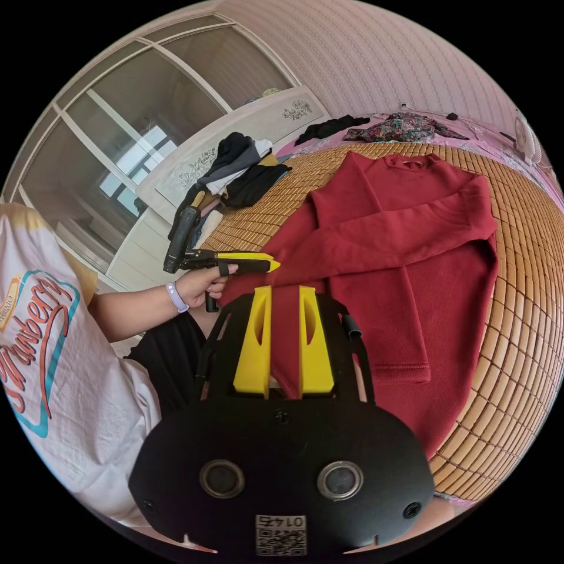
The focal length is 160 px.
[request] What depth would a depth sensor at the camera report for point (236, 248) (cm)? No need to be exact. Spell it out.
[reply] fifty-seven centimetres
[request] Tell me how far it is between point (396, 393) and point (370, 280). Report lengths in cm. No need to be exact. Spell it out.
[reply] sixteen centimetres
[request] Which one's nearer, point (370, 280) or point (249, 213)?
[reply] point (370, 280)
[request] distance from camera to point (396, 393) (cm)? No need to be exact. Spell it out.
[reply] fourteen centimetres
[request] Could you check if point (225, 148) is closer to the camera than 100 centimetres?
[reply] yes
[request] nearer the camera? point (264, 220) or point (370, 326)
[reply] point (370, 326)
[request] Point (264, 220) and point (370, 326): distance (cm)? No need to be exact. Spell it out.
[reply] forty-nine centimetres
[request] what's the real distance point (249, 213) to point (225, 148)
Report lengths in cm. No need to be exact. Spell it out.
[reply] forty centimetres
